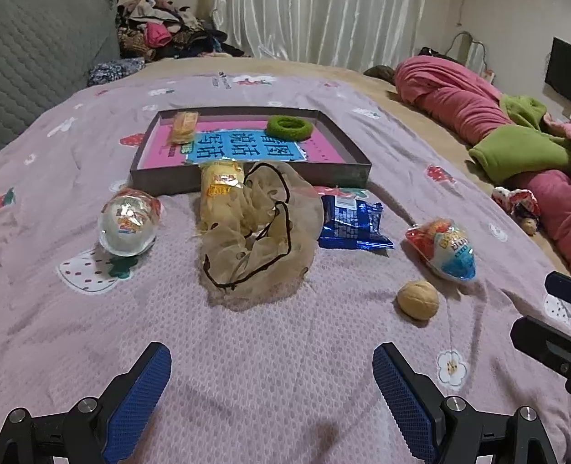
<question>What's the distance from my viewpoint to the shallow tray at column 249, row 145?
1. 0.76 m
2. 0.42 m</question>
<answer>2</answer>
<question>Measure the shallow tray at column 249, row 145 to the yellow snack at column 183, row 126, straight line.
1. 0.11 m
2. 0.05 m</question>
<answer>1</answer>
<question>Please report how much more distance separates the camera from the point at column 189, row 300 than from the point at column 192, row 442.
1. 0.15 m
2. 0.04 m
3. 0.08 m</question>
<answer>3</answer>
